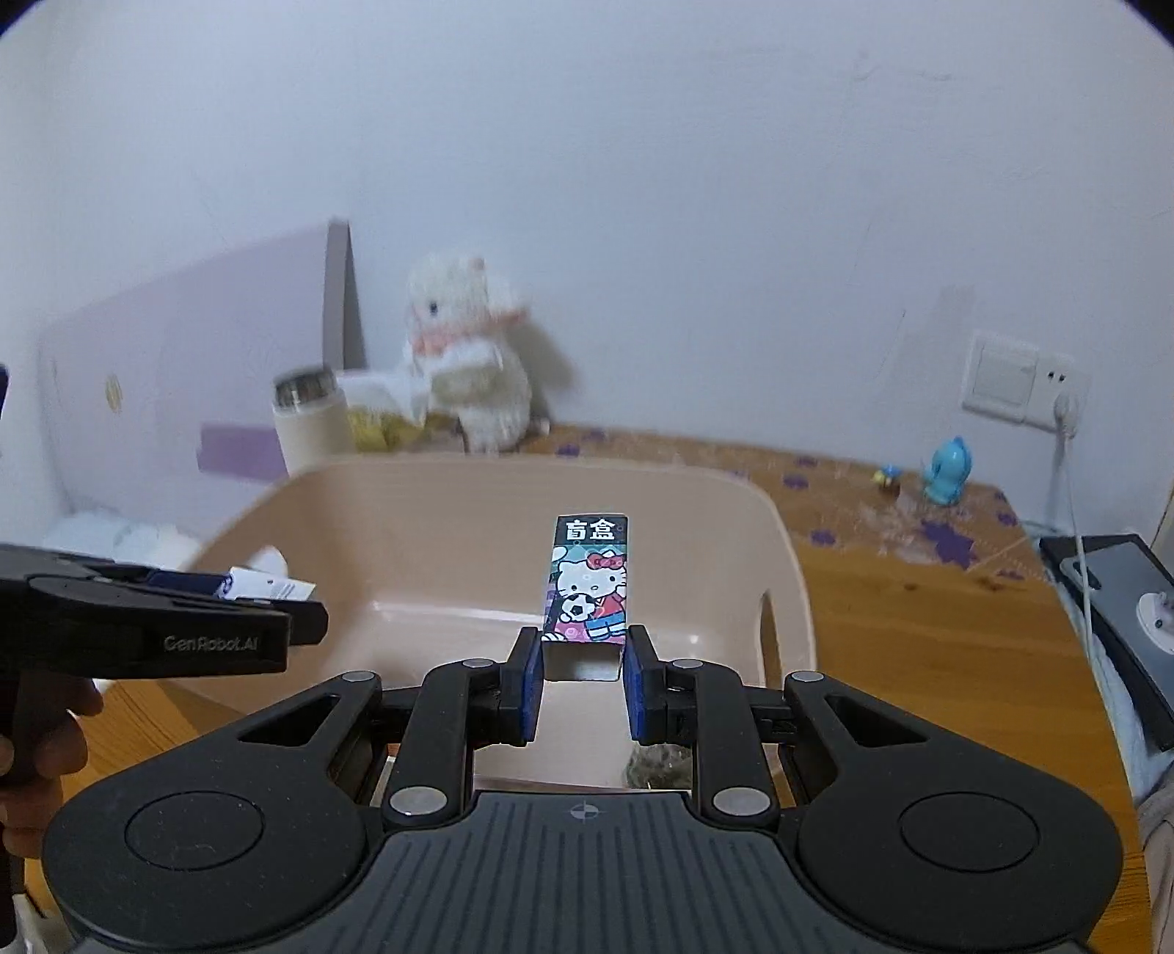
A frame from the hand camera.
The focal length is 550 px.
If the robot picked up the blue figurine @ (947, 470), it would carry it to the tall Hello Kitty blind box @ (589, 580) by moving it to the left in the frame.
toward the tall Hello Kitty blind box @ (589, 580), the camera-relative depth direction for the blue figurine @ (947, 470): closer
